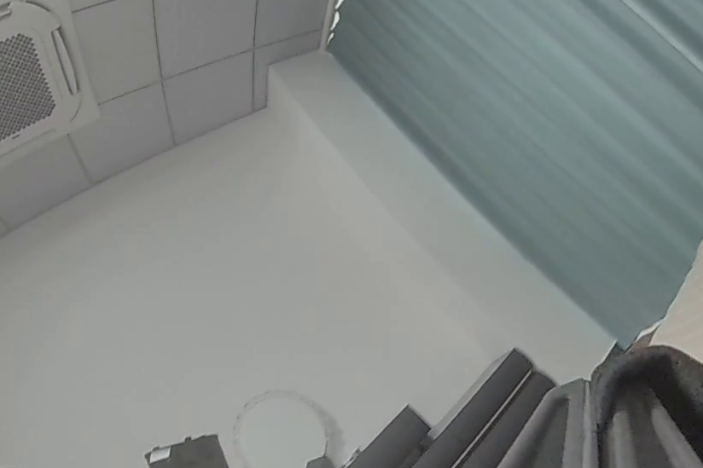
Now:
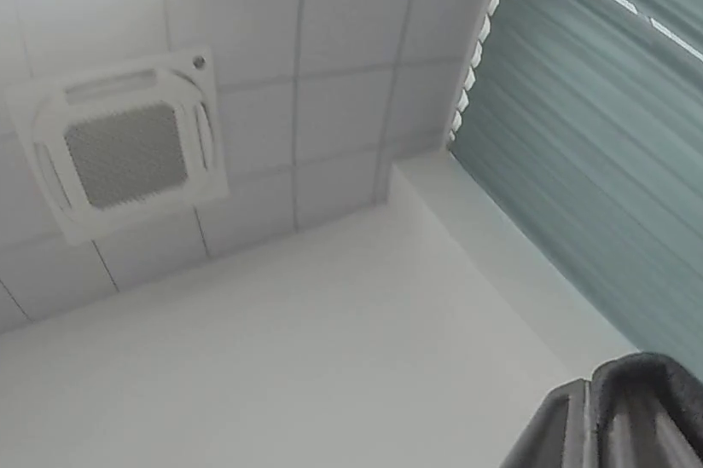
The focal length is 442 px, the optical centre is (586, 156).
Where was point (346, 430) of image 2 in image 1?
[236, 346]
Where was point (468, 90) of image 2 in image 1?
out of view
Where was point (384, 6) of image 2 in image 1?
out of view
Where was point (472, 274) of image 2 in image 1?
[351, 180]
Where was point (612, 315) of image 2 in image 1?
[491, 217]
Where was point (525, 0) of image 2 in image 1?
out of view
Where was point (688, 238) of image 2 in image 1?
[560, 142]
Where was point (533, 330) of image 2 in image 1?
[412, 235]
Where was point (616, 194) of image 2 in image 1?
[489, 96]
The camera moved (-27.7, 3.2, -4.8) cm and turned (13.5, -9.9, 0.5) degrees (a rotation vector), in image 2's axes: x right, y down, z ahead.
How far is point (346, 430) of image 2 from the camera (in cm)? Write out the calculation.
Same point in image 1: (236, 346)
Lens distortion: too large to triangulate
Depth by eye ≈ 189.9 cm
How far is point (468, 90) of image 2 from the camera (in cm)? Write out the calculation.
Same point in image 1: out of view, so can't triangulate
Depth by eye ≈ 302.3 cm
